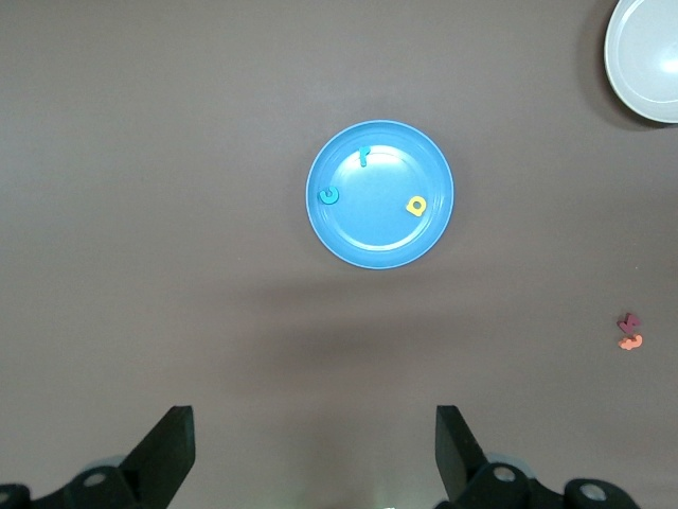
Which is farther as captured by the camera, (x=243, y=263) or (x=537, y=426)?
(x=537, y=426)

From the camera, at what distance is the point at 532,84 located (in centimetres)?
54.3

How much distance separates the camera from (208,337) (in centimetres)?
61.4

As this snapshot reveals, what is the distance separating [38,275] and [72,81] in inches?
11.12

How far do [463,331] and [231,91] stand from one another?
1.542 feet

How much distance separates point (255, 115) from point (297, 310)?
0.279 m

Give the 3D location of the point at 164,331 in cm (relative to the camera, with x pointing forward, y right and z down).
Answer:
(61.4, -26.7, 10.8)

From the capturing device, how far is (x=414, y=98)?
0.548m

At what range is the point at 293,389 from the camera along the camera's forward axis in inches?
24.67

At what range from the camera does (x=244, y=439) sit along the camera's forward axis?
0.644 metres

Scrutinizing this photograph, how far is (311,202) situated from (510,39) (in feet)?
1.099

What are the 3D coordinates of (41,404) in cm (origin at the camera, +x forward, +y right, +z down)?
(64.0, -47.3, 22.9)

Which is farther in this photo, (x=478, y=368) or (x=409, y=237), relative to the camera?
(x=478, y=368)

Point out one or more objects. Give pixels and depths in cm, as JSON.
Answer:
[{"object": "blue plate", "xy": [371, 228], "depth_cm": 57.6}]

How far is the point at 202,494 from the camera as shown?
66.4 cm

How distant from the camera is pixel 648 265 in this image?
583 mm

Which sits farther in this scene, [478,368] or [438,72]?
[478,368]

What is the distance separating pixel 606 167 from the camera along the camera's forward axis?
56.0 cm
